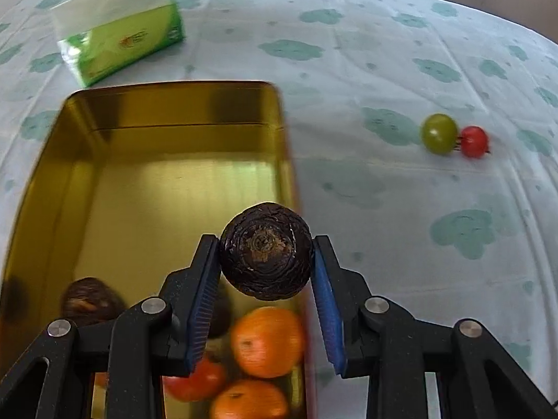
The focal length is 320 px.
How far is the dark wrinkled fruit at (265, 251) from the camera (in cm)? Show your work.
True size ≈ 3.6 cm
Endpoints: (264, 300), (267, 202)
Apparent size = √((267 − 264)² + (300 − 202)²) = 98 px
Depth = focal length × true size / apparent size = 320 × 3.6 / 98 = 11.8 cm
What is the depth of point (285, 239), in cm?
10.8
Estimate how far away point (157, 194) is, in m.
0.232
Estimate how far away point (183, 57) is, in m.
0.338
